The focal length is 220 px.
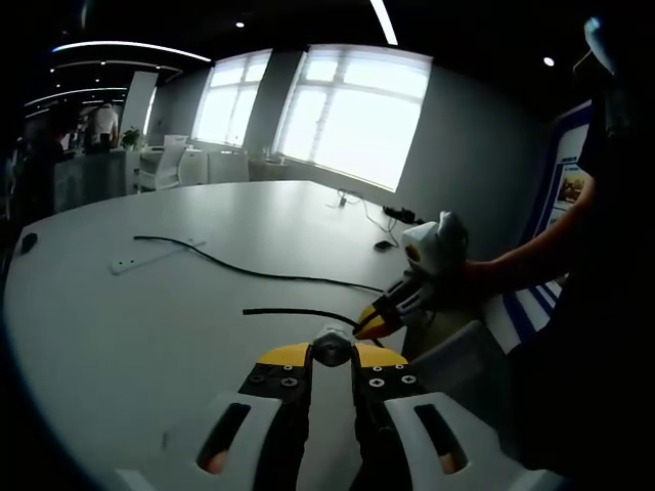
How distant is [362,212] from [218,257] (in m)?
1.153

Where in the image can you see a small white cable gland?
(330, 347)

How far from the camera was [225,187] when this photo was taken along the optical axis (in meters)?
1.140

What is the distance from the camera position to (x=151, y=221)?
54.7cm

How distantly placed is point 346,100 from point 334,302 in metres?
2.622

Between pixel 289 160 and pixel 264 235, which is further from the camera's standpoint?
pixel 289 160

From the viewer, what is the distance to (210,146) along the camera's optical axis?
3.372m

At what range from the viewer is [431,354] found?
317 millimetres

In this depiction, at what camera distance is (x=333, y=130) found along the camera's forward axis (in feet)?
7.965

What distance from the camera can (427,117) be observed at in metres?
1.840

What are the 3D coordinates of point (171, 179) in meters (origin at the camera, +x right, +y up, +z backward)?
(-2.002, 0.855, -2.079)

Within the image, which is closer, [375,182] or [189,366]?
[189,366]

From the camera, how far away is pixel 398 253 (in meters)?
0.925

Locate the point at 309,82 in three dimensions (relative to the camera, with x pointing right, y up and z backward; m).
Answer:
(-0.296, 2.296, -2.357)

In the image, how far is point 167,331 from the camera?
0.866 feet

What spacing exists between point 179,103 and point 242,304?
614.4 cm

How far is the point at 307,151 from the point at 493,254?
2604 mm

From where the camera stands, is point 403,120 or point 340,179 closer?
point 403,120
